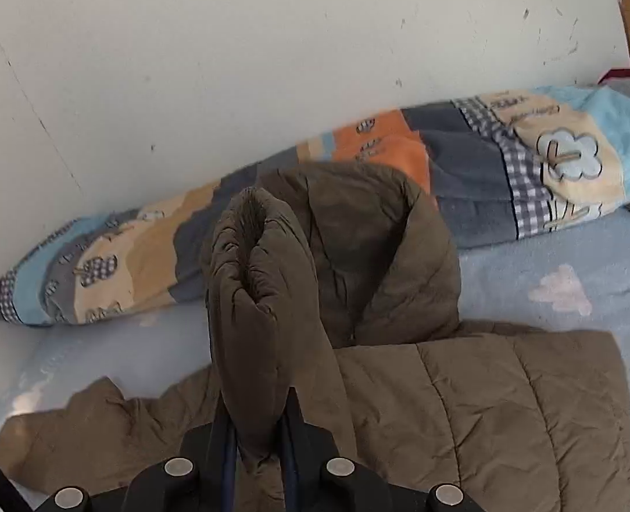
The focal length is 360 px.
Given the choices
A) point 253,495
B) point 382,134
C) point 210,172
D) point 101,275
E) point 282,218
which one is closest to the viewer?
point 282,218

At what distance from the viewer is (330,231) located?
0.375m

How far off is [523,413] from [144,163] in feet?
3.652

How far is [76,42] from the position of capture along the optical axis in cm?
77.8

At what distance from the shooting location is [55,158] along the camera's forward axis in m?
0.990

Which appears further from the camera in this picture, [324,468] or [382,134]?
[382,134]

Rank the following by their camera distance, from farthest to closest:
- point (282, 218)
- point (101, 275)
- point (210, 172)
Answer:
point (210, 172) → point (101, 275) → point (282, 218)

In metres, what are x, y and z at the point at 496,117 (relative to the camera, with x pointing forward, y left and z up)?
(0.559, -0.339, 0.259)

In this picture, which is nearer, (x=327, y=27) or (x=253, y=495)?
(x=253, y=495)

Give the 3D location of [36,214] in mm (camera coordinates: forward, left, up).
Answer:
(912, 900, 171)

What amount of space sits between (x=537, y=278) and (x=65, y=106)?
4.258ft

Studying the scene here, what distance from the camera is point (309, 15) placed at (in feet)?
2.480

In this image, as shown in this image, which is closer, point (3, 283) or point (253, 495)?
point (253, 495)

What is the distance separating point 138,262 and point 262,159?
492 millimetres

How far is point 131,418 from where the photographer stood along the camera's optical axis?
0.381 metres

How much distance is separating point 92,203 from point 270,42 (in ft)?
2.679

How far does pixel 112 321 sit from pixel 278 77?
72.7 centimetres

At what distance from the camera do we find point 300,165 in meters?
0.337

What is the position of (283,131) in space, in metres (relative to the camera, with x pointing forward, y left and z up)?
(0.925, 0.074, 0.338)

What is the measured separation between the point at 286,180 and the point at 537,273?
0.354 metres

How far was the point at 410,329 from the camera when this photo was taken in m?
0.351

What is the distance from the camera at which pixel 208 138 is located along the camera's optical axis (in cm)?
94.8

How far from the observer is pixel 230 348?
0.326 ft
